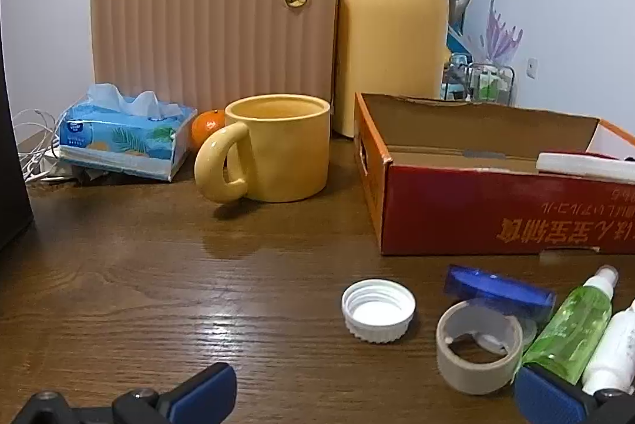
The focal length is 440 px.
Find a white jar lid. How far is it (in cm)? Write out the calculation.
Location: (377, 307)
Edge pixels: (342, 311), (414, 311)
Size in pixels = 414 − 342 = 72 px
Real size ≈ 4.0 cm
Depth = focal length × real size / size in pixels = 440 × 4.0 / 72 = 24.4 cm
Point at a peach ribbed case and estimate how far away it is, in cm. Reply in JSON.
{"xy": [204, 32], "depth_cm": 42.1}
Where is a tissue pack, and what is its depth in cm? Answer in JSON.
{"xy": [138, 135], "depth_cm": 36.5}
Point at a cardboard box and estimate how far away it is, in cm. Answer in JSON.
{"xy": [449, 174], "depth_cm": 28.2}
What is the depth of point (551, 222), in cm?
31.5
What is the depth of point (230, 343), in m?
0.232
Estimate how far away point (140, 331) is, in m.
0.229
